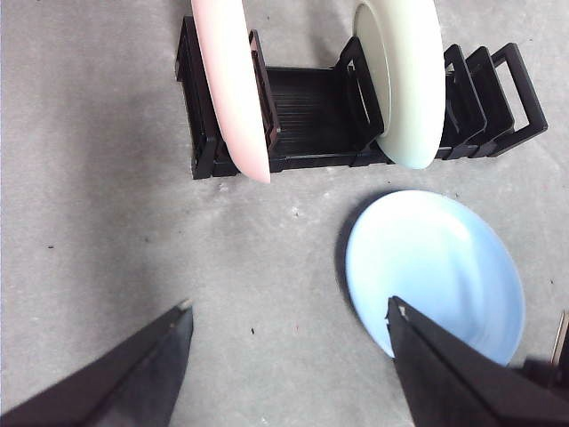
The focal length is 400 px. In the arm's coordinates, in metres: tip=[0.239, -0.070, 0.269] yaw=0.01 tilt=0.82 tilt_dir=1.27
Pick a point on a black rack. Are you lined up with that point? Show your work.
Black rack: at (308, 116)
Going straight down, the gripper lands at: (200, 362)
Error right in the picture ~ 0.093 m
Error up in the picture ~ 0.255 m
Picture right, in the arm's axes = (cos(yaw), sin(yaw)) = (cos(0.01), sin(0.01)) = (1.000, 0.010)
Picture up, in the arm's axes = (-sin(yaw), cos(yaw)) = (-0.010, 1.000)
Move = error right * picture right + error up * picture up = 0.093 * (1.000, 0.010) + 0.255 * (-0.010, 1.000) = (0.090, 0.256) m
New position = tip + move = (0.239, -0.070) + (0.090, 0.256) = (0.329, 0.186) m
Distance to move = sqrt(0.090**2 + 0.256**2) = 0.271 m
Lined up (within 0.02 m)? 0.271 >= 0.02, so no
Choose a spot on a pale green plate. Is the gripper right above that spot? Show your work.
Pale green plate: at (410, 76)
Going straight down, the gripper lands at: (200, 362)
Error right in the picture ~ 0.120 m
Error up in the picture ~ 0.194 m
Picture right, in the arm's axes = (cos(yaw), sin(yaw)) = (cos(0.01), sin(0.01)) = (1.000, 0.010)
Picture up, in the arm's axes = (-sin(yaw), cos(yaw)) = (-0.010, 1.000)
Move = error right * picture right + error up * picture up = 0.120 * (1.000, 0.010) + 0.194 * (-0.010, 1.000) = (0.118, 0.195) m
New position = tip + move = (0.239, -0.070) + (0.118, 0.195) = (0.357, 0.125) m
Distance to move = sqrt(0.118**2 + 0.195**2) = 0.228 m
Lined up (within 0.02 m)? 0.228 >= 0.02, so no
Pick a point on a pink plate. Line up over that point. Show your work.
Pink plate: at (232, 79)
Going straight down, the gripper lands at: (200, 362)
Error right in the picture ~ -0.012 m (measured in the arm's xy plane; from this camera angle, the point appears right of the landing spot)
Error up in the picture ~ 0.150 m
Picture right, in the arm's axes = (cos(yaw), sin(yaw)) = (cos(0.01), sin(0.01)) = (1.000, 0.010)
Picture up, in the arm's axes = (-sin(yaw), cos(yaw)) = (-0.010, 1.000)
Move = error right * picture right + error up * picture up = -0.012 * (1.000, 0.010) + 0.150 * (-0.010, 1.000) = (-0.013, 0.150) m
New position = tip + move = (0.239, -0.070) + (-0.013, 0.150) = (0.226, 0.080) m
Distance to move = sqrt((-0.013)**2 + 0.150**2) = 0.151 m
Lined up already (within 0.02 m)? 0.151 >= 0.02, so no
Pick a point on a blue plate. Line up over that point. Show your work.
Blue plate: at (433, 269)
Going straight down, the gripper lands at: (200, 362)
Error right in the picture ~ 0.248 m
Error up in the picture ~ 0.101 m
Picture right, in the arm's axes = (cos(yaw), sin(yaw)) = (cos(0.01), sin(0.01)) = (1.000, 0.010)
Picture up, in the arm's axes = (-sin(yaw), cos(yaw)) = (-0.010, 1.000)
Move = error right * picture right + error up * picture up = 0.248 * (1.000, 0.010) + 0.101 * (-0.010, 1.000) = (0.247, 0.103) m
New position = tip + move = (0.239, -0.070) + (0.247, 0.103) = (0.486, 0.033) m
Distance to move = sqrt(0.247**2 + 0.103**2) = 0.268 m
Lined up already (within 0.02 m)? 0.268 >= 0.02, so no
